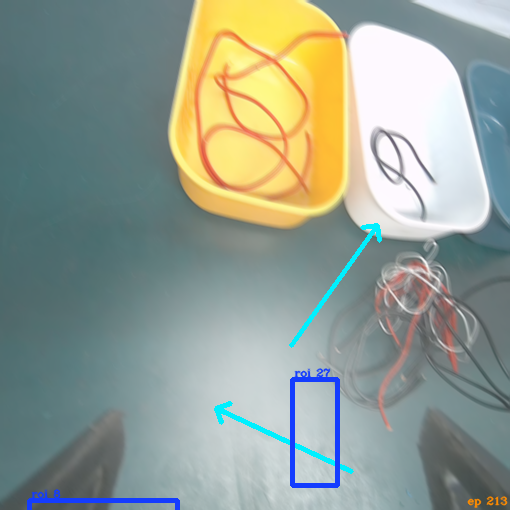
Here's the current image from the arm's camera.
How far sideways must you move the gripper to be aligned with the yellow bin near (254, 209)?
1.1 centimetres to the left
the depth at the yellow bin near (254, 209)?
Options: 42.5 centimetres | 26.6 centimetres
26.6 centimetres
